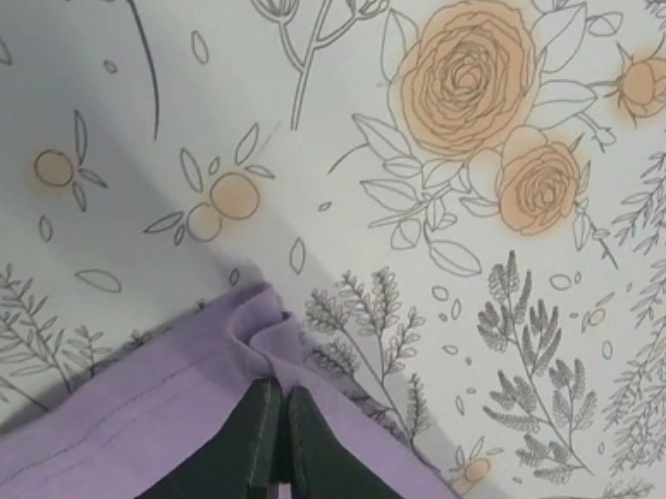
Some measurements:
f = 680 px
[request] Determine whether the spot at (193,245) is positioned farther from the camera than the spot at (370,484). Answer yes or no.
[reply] yes
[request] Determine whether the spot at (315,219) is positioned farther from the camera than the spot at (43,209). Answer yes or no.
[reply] yes
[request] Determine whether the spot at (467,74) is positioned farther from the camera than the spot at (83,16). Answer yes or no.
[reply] yes
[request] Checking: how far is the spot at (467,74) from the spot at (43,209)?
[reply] approx. 108 mm
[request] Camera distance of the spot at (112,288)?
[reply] approx. 165 mm
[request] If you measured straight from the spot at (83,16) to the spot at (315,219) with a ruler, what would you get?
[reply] approx. 72 mm
